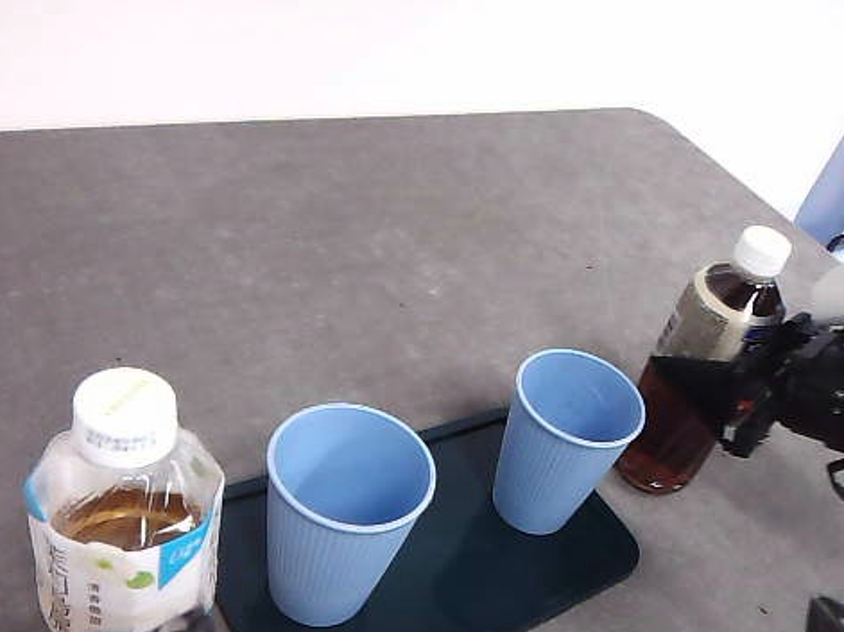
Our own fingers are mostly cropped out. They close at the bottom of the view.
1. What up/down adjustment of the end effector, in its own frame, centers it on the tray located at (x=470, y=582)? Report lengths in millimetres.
199 down
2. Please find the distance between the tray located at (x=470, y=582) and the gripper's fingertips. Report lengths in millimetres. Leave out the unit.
397
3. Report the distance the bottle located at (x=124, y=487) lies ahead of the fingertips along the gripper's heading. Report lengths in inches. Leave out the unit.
5.8
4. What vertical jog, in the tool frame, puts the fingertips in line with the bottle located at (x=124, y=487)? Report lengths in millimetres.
43 down
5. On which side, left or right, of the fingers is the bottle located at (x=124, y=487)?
left
